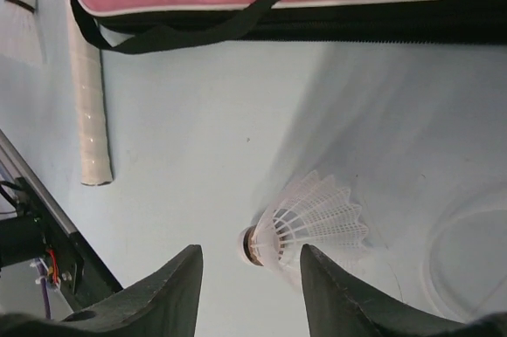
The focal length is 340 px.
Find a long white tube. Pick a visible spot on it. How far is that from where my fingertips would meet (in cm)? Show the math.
Where the fingertips would meet: pixel (251, 250), depth ≈ 14.9 cm
Long white tube: pixel (84, 54), depth ≈ 30.2 cm
Ahead = object depth − fingertip depth = 30.2 − 14.9 = 15.3 cm
Right of the fingertips ≈ -15.0 cm
Down from the fingertips ≈ -15.7 cm
Distance = √(ahead² + right² + down²) = √(15.3² + (-15.0)² + (-15.7)²) = 26.6 cm
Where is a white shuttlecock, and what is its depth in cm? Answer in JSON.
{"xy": [313, 213], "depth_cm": 20.4}
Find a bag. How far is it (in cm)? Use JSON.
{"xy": [161, 25], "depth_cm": 23.1}
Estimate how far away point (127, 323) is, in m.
0.065
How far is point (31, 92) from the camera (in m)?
0.434
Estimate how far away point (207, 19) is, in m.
0.205
